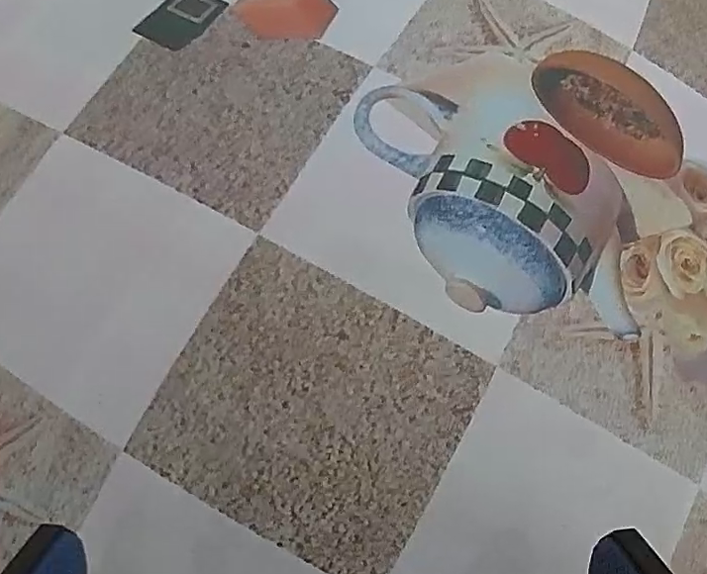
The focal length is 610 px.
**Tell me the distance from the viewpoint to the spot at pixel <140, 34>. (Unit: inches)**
6.6 in

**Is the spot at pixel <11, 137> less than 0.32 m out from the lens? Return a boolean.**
True

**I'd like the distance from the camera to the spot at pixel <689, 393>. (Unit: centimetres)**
14.5 cm

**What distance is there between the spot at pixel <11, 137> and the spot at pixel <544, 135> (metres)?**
0.154 m

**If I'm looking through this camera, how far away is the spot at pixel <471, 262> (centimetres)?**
15.2 cm

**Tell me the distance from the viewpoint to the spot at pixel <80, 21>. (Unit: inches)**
6.6 in

